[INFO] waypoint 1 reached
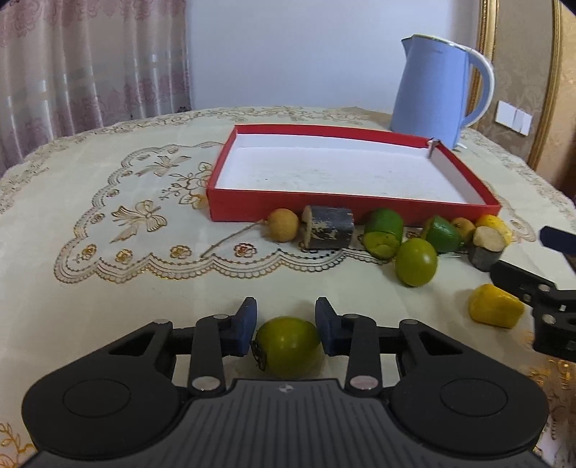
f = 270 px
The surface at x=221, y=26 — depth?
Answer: 91.1 cm.
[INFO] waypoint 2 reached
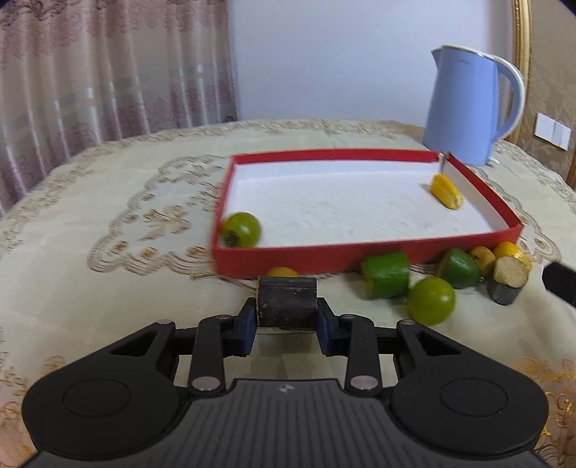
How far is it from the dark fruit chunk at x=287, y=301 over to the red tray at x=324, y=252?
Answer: 7.5 cm.
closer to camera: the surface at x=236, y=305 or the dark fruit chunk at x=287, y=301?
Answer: The dark fruit chunk at x=287, y=301.
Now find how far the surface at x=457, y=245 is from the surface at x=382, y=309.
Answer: 9.1 cm.
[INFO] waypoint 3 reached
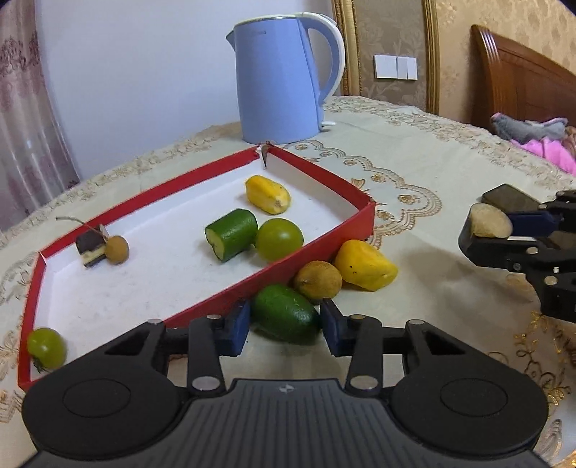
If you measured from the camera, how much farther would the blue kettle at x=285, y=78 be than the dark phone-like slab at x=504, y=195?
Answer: 14.1 cm.
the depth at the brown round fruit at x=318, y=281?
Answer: 16.9 cm.
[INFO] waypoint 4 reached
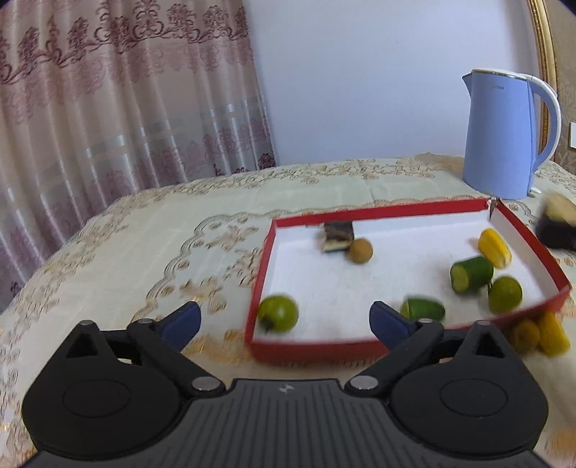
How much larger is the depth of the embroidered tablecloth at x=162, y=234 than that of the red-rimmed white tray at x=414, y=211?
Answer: 11.9 cm.
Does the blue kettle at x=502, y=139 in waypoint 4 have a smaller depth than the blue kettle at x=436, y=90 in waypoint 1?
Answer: Yes.
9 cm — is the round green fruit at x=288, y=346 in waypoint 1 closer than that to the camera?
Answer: No.
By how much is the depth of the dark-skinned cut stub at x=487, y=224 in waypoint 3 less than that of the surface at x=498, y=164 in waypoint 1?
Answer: 32.2 cm.
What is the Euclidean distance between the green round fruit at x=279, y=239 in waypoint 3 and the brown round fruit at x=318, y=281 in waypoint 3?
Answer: 4.5 cm.
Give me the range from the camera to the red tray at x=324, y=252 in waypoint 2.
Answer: 20.0 cm.
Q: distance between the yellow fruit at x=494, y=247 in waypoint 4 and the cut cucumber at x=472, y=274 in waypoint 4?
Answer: 7.3 cm.
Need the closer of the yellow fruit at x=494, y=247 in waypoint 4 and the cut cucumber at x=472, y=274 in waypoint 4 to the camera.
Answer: The cut cucumber.
